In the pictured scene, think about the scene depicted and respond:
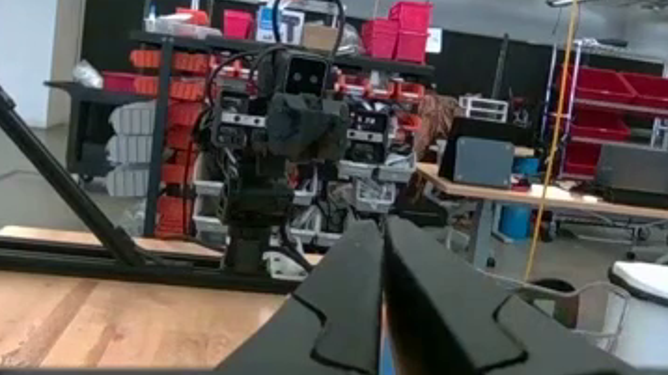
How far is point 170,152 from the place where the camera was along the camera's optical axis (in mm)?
2704

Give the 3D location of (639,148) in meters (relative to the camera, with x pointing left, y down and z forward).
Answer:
(-1.334, -0.175, 2.646)

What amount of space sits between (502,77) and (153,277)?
462.1 cm

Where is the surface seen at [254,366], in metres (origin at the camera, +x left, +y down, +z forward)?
(0.008, 0.017, 0.058)

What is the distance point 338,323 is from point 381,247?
0.028 m

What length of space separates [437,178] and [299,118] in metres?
1.944

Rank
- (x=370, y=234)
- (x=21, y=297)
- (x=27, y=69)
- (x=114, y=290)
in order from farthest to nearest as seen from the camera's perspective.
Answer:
(x=27, y=69) → (x=114, y=290) → (x=21, y=297) → (x=370, y=234)

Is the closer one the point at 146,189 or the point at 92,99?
the point at 146,189

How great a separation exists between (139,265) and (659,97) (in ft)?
17.054

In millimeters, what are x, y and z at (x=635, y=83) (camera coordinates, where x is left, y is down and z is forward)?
(-2492, -869, 4957)

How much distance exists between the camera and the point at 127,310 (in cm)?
66.1

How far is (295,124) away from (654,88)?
5.206m

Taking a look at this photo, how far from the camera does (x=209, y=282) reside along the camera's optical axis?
0.752 m

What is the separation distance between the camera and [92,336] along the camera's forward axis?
58.9cm

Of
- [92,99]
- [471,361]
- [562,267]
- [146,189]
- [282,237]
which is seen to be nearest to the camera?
[471,361]

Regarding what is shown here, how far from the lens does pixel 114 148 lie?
2.716m

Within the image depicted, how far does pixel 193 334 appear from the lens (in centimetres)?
62.4

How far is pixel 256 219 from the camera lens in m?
0.762

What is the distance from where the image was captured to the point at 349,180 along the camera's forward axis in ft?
7.867

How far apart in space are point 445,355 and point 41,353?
1.848 ft

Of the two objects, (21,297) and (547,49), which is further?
(547,49)

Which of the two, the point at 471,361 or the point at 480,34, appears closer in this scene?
the point at 471,361

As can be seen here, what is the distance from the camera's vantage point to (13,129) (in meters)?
0.685
